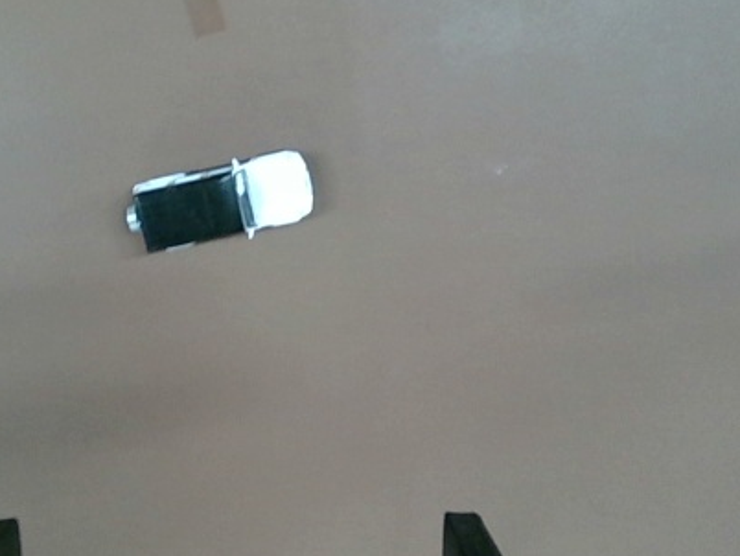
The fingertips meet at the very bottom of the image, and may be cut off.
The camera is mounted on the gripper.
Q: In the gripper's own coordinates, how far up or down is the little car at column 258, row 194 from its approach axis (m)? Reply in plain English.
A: The TCP, moving up or down in the tool frame to center on the little car at column 258, row 194, needs to go 0.080 m up.
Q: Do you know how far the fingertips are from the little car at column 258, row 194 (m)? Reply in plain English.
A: The little car at column 258, row 194 sits 0.374 m from the gripper's fingertips.
